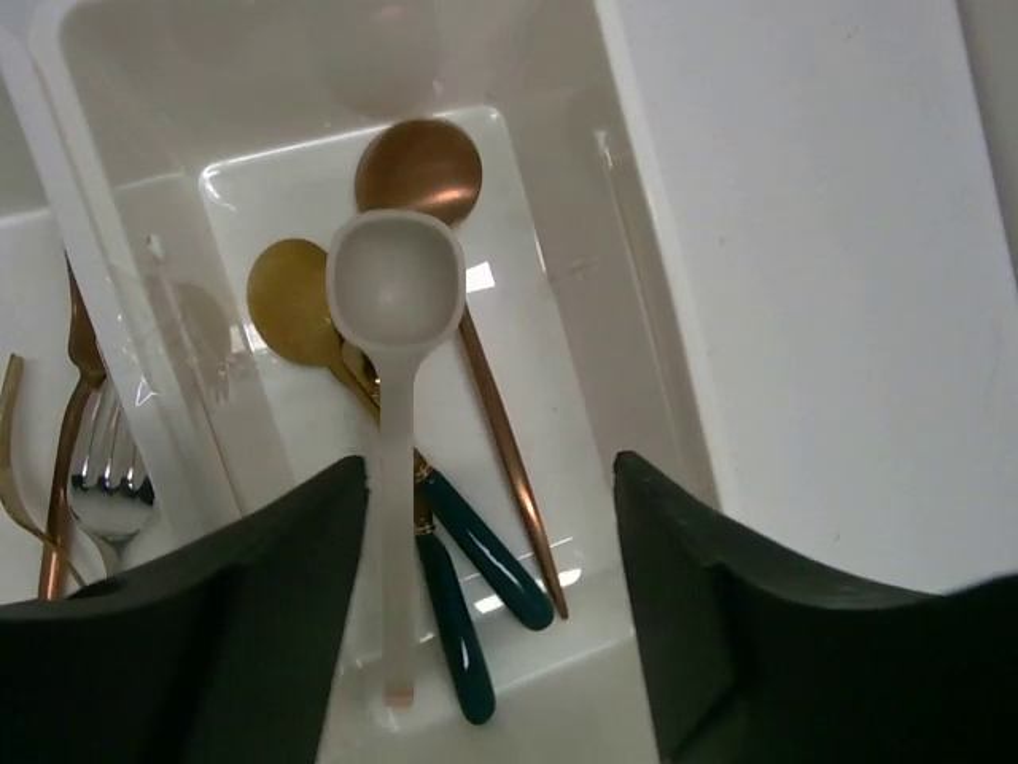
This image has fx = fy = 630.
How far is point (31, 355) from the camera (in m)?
0.22
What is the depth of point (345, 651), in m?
0.25
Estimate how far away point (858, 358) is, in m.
0.30
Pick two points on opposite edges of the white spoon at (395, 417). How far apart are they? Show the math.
Physical size ≈ 19.0 cm
Edge pixels: (395, 210), (395, 705)
Size in the image = 705 − 210 = 495 px
